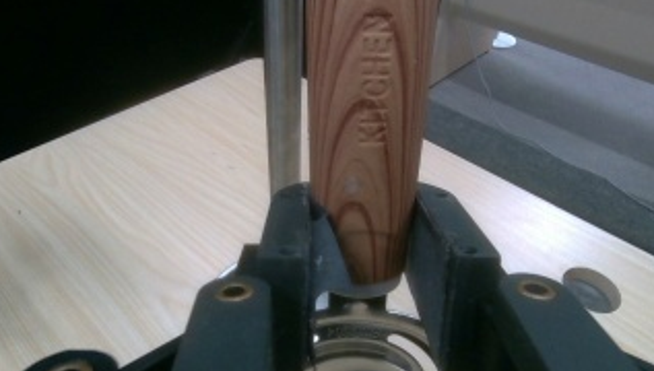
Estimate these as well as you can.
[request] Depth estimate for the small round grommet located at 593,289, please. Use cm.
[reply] 40.6 centimetres.
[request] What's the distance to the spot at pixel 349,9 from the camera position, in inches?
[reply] 3.0 inches.
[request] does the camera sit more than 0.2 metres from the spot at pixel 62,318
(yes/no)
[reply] Yes.
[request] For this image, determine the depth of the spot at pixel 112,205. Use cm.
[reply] 45.0 centimetres.
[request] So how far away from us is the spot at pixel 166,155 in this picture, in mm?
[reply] 511 millimetres.
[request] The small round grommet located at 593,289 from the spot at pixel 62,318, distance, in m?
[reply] 0.458 metres.
